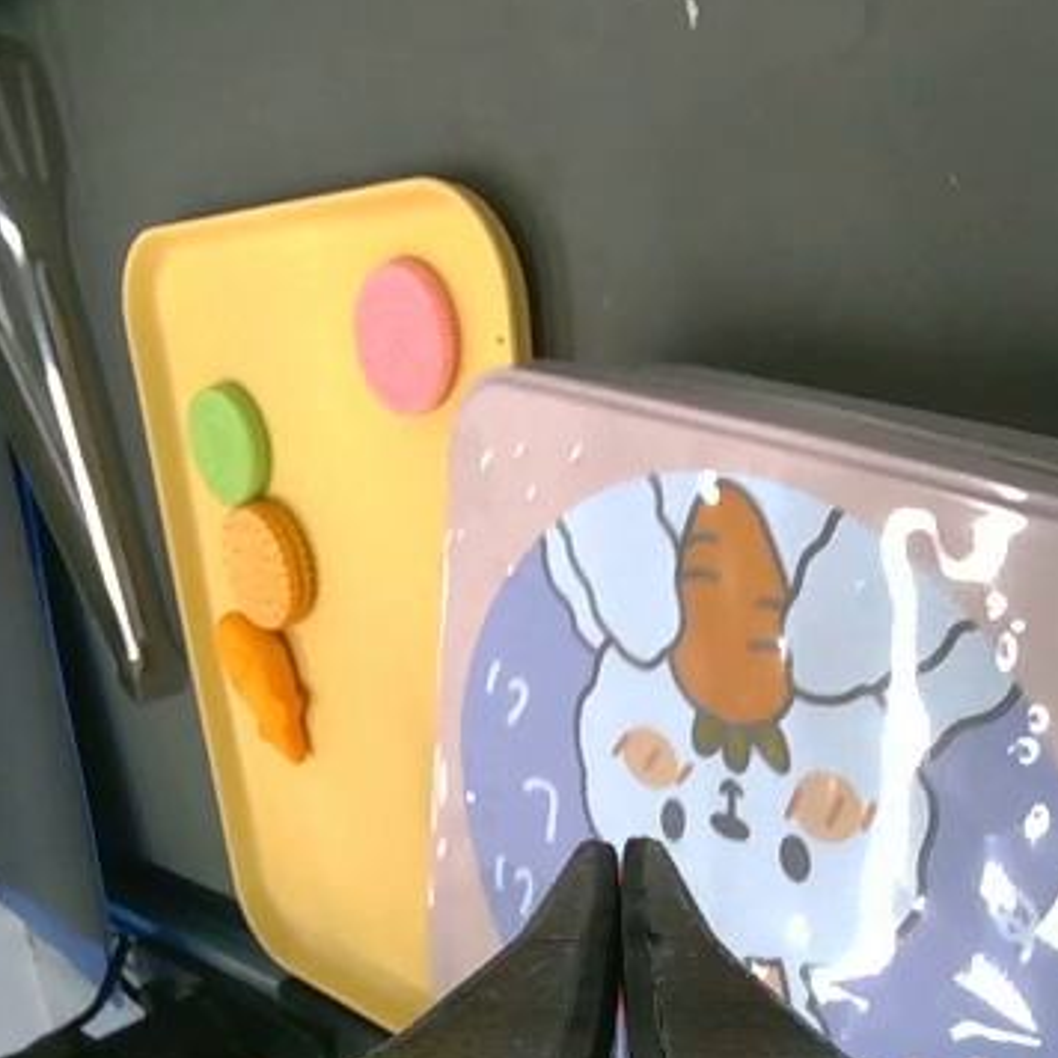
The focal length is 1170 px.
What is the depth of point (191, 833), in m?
0.570
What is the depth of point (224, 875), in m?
0.558
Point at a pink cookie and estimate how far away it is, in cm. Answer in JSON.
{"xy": [402, 310], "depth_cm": 33.8}
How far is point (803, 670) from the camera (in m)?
0.215
